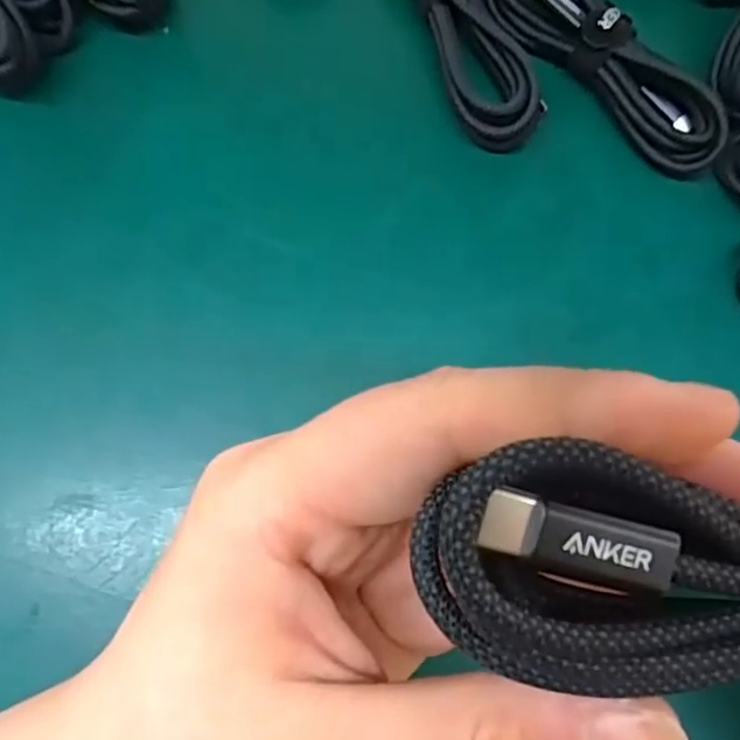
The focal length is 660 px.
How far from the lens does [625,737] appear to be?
0.266 feet

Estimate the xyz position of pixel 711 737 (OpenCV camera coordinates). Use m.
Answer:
(0.119, 0.128, 0.207)

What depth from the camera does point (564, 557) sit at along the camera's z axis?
7.5 centimetres

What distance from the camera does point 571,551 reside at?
0.247 feet

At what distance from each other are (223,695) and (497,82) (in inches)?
9.77

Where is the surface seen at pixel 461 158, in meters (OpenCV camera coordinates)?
(0.039, -0.086, 0.277)

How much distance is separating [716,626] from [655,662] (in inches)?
0.40

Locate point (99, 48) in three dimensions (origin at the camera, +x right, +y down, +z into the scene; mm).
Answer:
(-103, -123, 282)

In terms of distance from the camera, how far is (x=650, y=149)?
25.4cm

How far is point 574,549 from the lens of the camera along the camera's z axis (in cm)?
7.5

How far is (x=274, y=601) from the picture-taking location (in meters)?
0.096

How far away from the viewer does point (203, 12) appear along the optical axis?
0.293 metres

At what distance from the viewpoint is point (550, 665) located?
0.253 ft

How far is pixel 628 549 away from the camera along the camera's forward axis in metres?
0.076

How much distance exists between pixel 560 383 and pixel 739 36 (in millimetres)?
225

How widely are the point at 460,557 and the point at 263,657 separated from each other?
0.135 feet
